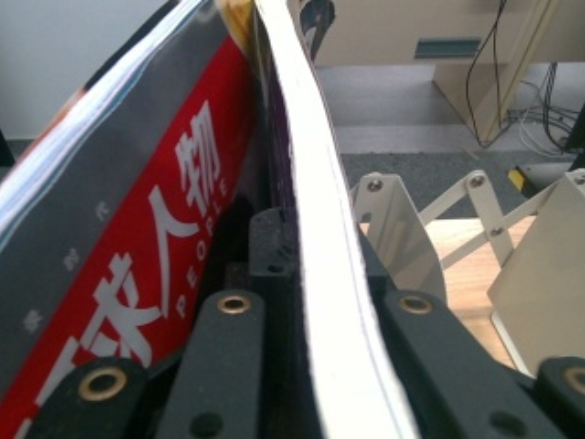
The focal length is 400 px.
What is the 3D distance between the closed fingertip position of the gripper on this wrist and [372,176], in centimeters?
15.0

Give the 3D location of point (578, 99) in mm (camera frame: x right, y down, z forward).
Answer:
(1184, -499, 1750)

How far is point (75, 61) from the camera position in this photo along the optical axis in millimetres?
1283

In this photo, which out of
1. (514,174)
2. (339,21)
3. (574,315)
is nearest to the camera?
(574,315)

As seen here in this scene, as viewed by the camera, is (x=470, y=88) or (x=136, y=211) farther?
(x=470, y=88)

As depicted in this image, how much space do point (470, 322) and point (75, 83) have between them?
1.47m

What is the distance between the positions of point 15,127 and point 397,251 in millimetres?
1688

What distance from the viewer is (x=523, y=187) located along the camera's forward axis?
1.52 metres

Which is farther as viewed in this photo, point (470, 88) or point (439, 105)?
point (439, 105)

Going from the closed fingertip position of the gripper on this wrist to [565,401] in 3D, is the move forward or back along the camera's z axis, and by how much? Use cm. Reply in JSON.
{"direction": "back", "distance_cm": 5.5}

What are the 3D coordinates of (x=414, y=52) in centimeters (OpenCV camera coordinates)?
(41.6, -57.8, 140.3)

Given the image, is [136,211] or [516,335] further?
[516,335]

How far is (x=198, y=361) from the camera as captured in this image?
0.06 m

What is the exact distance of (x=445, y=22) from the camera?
1340 mm

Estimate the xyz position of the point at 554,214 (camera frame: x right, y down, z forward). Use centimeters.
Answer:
(17.3, -0.3, 27.8)

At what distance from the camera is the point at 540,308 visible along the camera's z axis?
29.7 cm

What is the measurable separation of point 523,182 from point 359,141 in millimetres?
620

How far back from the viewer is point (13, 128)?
1446mm

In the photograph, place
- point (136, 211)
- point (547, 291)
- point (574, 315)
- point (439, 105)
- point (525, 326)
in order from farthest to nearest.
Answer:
point (439, 105), point (525, 326), point (547, 291), point (574, 315), point (136, 211)

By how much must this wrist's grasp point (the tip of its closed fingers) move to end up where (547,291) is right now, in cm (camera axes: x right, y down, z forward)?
(17.4, 4.3, 17.5)

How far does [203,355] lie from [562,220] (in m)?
0.28

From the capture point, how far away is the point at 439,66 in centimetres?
200.1

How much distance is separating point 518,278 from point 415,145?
143.7 centimetres

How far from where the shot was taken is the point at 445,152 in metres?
1.65

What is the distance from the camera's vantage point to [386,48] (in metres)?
1.39

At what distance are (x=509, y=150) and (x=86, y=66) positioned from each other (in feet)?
5.42

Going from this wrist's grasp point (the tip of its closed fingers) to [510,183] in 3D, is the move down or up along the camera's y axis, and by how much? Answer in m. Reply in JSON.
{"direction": "up", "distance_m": 0.139}
